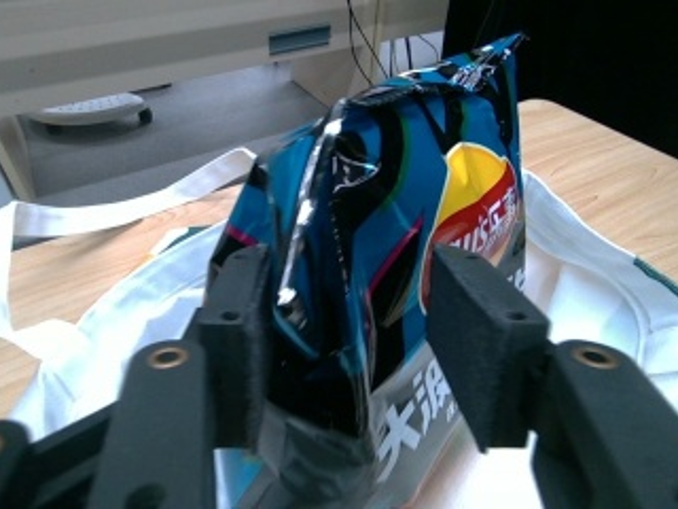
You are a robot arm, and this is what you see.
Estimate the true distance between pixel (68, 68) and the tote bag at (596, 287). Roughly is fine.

The straight-line distance between pixel (68, 68) and the tote bag at (596, 287) is 129 cm.

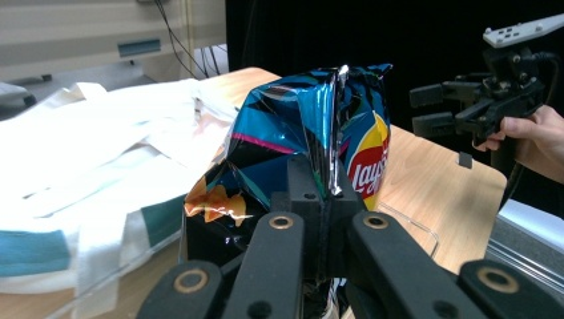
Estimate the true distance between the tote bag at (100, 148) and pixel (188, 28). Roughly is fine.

The straight-line distance between the tote bag at (100, 148) and pixel (188, 28) is 141 cm.

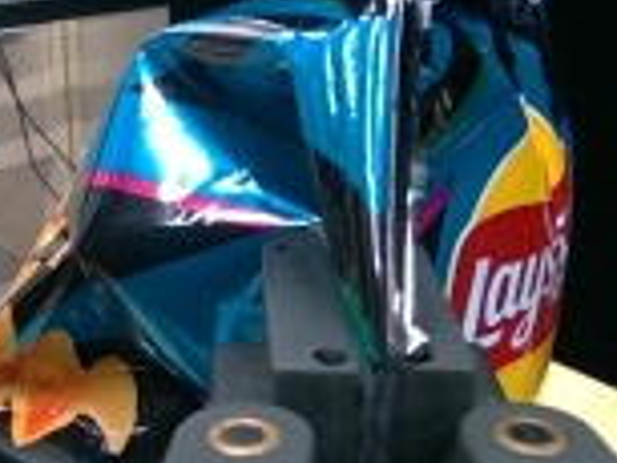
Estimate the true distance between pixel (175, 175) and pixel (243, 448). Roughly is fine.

The straight-line distance between pixel (175, 175) and pixel (243, 448) is 7 cm.

